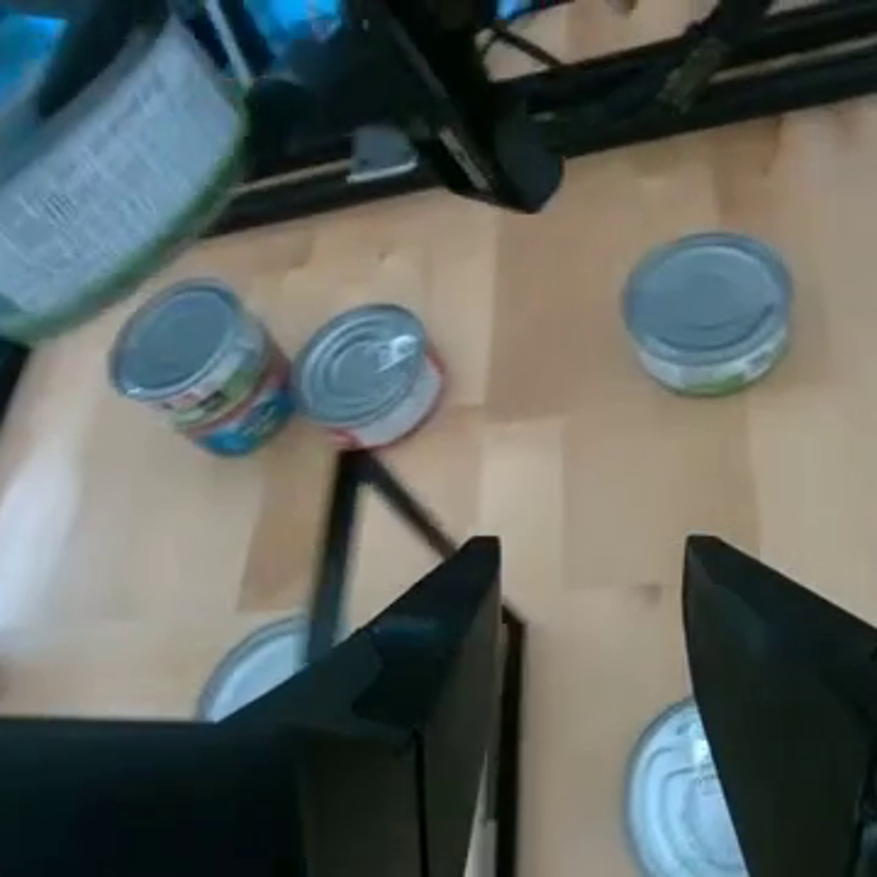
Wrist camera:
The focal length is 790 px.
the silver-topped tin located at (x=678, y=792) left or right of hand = Right.
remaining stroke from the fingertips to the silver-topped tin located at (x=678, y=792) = 5.4 inches.
